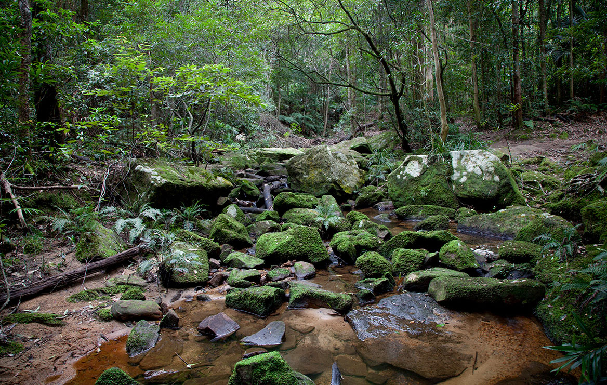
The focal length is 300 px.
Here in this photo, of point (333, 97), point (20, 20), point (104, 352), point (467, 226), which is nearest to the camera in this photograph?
point (104, 352)

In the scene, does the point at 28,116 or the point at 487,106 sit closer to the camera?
the point at 28,116

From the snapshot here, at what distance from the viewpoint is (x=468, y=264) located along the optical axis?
411 centimetres

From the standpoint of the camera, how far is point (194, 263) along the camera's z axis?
168 inches

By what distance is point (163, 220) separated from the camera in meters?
5.57

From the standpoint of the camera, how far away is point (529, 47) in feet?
45.5

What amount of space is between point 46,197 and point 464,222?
7.71m

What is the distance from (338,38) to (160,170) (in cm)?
1190

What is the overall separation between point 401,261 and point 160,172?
470 centimetres

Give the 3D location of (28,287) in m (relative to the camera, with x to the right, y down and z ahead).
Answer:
(-2.96, 1.02, 3.23)

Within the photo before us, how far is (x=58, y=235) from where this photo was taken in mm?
4324

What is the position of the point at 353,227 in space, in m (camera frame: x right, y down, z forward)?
(1.04, 0.73, 6.27)

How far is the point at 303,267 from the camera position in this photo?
457cm

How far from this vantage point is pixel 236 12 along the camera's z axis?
11812 millimetres

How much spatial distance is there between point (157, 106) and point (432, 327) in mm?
9224

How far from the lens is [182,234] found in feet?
16.2

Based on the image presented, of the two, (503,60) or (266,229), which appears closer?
(266,229)

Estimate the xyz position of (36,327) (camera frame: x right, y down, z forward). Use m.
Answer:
(-2.54, 1.28, 2.85)

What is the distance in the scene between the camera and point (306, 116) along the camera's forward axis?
76.5 feet

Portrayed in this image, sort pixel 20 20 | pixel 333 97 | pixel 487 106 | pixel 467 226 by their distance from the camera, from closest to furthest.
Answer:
pixel 20 20
pixel 467 226
pixel 487 106
pixel 333 97

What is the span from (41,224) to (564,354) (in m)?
6.48

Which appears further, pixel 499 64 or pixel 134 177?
pixel 499 64

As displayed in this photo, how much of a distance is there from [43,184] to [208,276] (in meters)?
3.36
